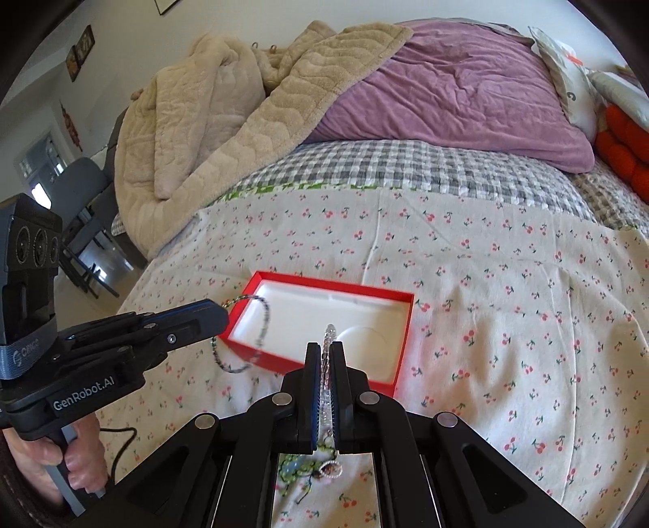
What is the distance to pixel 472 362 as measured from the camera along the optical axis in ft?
0.69

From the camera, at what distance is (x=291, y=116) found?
511 millimetres

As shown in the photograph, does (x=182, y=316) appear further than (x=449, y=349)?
No

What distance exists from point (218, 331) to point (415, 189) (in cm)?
33.8

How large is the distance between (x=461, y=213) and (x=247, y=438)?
0.37 metres

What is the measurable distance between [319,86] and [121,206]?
74.8 cm

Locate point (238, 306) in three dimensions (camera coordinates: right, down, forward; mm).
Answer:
(-94, 23, 260)

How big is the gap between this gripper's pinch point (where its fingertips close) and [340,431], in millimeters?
62

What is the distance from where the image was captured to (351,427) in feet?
0.23

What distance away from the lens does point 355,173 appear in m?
0.40

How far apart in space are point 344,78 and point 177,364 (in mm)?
666

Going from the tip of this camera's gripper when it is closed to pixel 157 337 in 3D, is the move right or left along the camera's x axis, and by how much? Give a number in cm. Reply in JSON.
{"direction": "left", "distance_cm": 8.2}

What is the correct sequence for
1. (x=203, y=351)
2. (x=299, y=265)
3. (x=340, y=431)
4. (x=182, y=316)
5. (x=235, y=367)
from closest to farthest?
(x=340, y=431) < (x=182, y=316) < (x=235, y=367) < (x=203, y=351) < (x=299, y=265)

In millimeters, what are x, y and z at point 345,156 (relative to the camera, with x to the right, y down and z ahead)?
(39, -251, 441)

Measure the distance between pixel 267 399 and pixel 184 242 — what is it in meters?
0.55

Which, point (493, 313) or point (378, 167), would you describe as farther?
point (378, 167)

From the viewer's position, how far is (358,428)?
7.0cm

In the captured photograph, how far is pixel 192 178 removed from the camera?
1.754 feet

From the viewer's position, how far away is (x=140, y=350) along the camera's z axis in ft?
0.28

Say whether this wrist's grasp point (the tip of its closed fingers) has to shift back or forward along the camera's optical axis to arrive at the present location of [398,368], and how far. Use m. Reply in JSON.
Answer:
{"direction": "forward", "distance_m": 0.050}

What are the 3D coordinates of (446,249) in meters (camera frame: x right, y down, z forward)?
(0.162, -0.049, 0.307)

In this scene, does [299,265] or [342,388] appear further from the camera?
[299,265]

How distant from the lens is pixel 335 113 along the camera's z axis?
49.5 centimetres

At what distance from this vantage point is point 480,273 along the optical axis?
0.838 ft

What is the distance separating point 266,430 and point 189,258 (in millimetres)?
487

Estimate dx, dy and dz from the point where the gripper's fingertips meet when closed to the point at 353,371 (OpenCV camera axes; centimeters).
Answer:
(1.0, -0.1, -3.0)

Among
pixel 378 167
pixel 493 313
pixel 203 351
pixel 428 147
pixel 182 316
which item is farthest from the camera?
pixel 428 147
